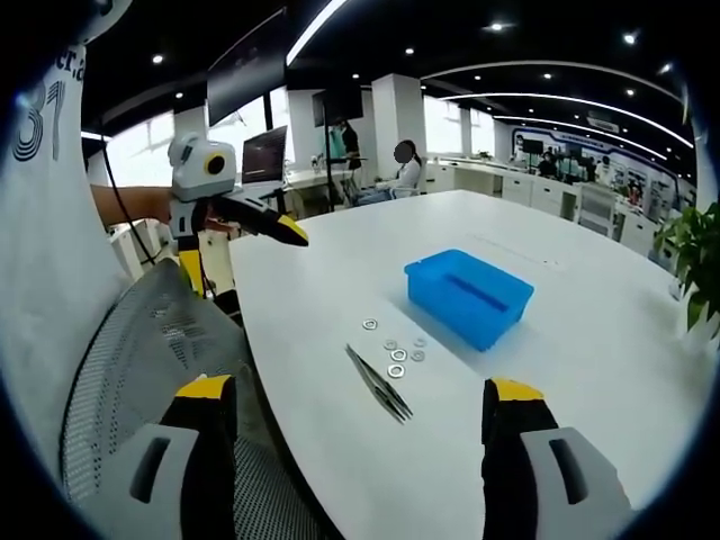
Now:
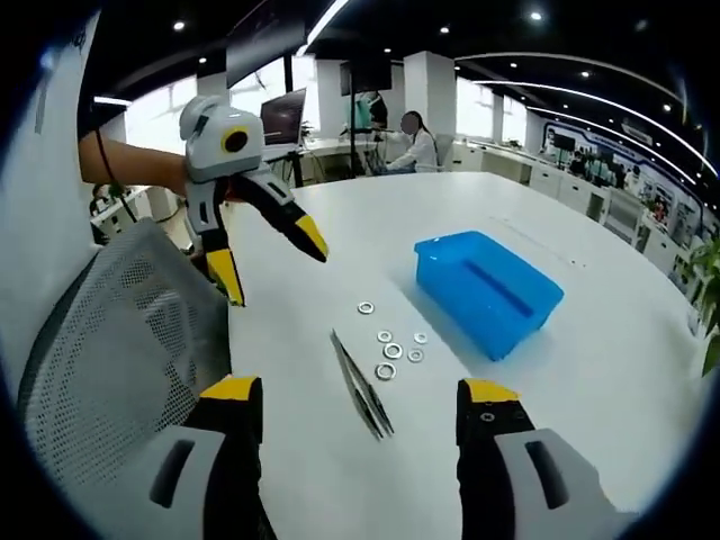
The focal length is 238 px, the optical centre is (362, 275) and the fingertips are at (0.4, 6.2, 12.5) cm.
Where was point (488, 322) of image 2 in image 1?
[473, 321]
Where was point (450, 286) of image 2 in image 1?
[437, 297]
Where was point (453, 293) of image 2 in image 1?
[441, 302]
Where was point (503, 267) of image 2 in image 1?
[479, 276]
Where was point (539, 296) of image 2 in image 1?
[512, 294]
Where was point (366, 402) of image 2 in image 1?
[386, 395]
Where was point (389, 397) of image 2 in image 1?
[403, 390]
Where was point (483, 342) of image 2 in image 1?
[470, 338]
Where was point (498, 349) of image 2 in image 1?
[484, 341]
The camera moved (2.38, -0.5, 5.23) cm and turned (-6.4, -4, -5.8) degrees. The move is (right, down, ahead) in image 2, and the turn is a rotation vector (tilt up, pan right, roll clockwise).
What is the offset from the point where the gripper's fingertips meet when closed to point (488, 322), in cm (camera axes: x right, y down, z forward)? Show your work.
In image 1: (473, 321)
Lens distortion: large, but it mostly cancels out here
Without the rotation = (473, 321) rotated by (6.4, 4, 5.8) degrees = (488, 307)
Disparity in y = 307 − 322 = -15 px
Pixels from centre = 307 − 275 = 32 px
Depth = (focal length × move down − pixels from centre × move ahead) / disparity = (238 × (-0.5) − 32 × 5.23) / (-15) = (-119 − 167.36) / (-15) = -286.36 / (-15) = 19.1 cm
Right of the camera ≈ 11.5 cm
Down from the camera ≈ 4.3 cm
From the fingertips = (right, down, depth) − fingertips = (11.5, 4.3, 19.1) − (0.4, 6.2, 12.5) = (11.1, -1.9, 6.6) cm
Would the fingertips close on that exact spot? no
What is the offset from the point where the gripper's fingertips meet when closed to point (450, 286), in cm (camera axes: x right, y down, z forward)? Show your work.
In image 1: (437, 297)
Lens distortion: small
Without the rotation = (437, 297) rotated by (6.4, 4, 5.8) degrees = (454, 279)
Disparity in y = 279 − 286 = -7 px, too small to triangulate
Depth ≈ 24.4 cm
Right of the camera ≈ 9.5 cm
Down from the camera ≈ 1.2 cm
From the fingertips = (right, down, depth) − fingertips = (9.5, 1.2, 24.4) − (0.4, 6.2, 12.5) = (9.1, -5.0, 11.9) cm
Would the fingertips close on that exact spot? no
